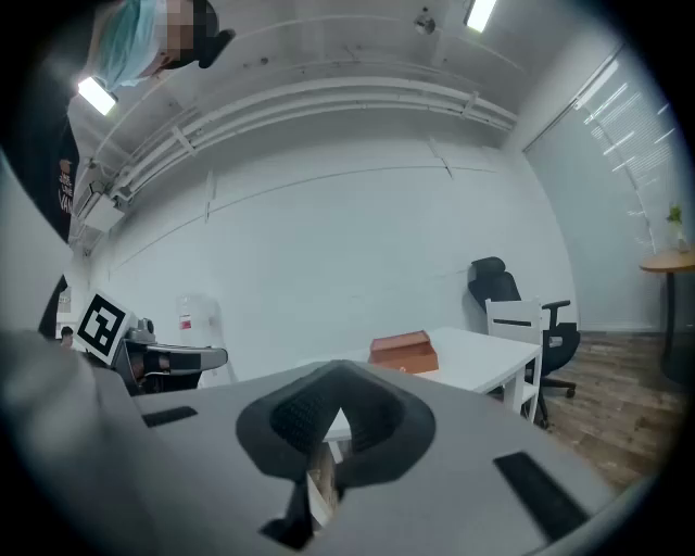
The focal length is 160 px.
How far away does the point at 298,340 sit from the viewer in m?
1.107

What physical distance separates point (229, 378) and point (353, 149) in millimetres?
2341

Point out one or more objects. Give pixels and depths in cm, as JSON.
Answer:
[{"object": "box", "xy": [404, 352], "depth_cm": 58.6}]

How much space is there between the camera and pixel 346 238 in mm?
1220

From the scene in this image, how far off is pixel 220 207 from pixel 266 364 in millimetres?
1458

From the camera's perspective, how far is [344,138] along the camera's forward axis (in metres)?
1.417

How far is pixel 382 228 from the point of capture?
123.4 cm

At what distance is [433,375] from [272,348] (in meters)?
1.084

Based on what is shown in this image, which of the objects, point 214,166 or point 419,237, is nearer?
point 419,237

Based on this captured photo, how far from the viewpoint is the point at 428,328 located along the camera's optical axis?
3.685 feet

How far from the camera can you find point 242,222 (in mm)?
1240

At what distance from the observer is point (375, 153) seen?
1374mm

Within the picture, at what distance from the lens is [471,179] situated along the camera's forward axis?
4.398ft

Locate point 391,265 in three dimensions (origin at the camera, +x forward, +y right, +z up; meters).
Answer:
(1.192, 0.330, 0.089)

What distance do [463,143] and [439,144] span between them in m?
0.426

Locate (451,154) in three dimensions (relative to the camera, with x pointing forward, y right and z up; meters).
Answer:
(1.393, 1.162, 1.372)

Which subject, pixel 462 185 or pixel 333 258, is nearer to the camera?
pixel 333 258

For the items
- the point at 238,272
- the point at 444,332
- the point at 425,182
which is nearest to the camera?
the point at 444,332
